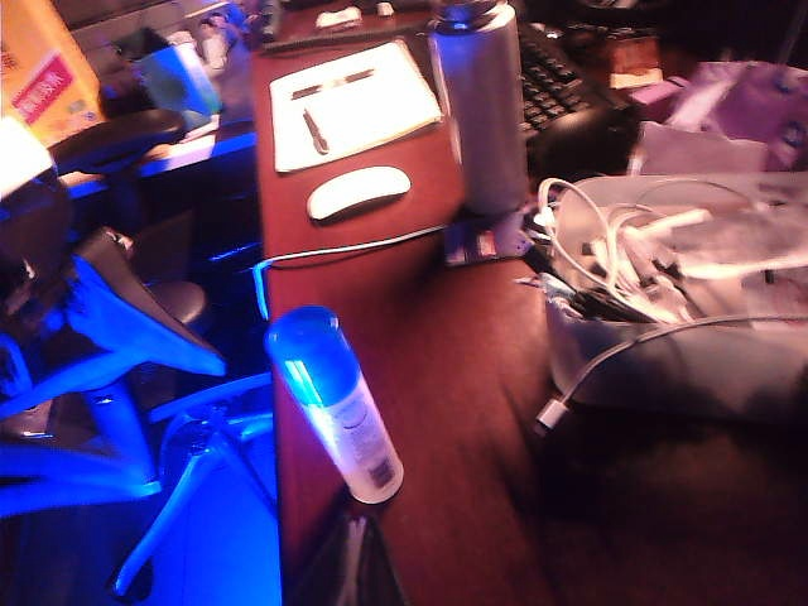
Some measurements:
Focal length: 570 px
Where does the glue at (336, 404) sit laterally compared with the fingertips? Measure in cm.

left: 3.4

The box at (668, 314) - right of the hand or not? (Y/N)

Y

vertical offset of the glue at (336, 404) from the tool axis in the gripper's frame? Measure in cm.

down: 12.2

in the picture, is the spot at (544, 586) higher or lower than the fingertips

lower

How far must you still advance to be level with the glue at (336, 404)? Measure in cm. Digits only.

16.5

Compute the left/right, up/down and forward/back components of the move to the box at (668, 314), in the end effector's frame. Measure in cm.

right: 15.8 / down: 10.6 / forward: 23.1

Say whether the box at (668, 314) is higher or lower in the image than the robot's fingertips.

higher

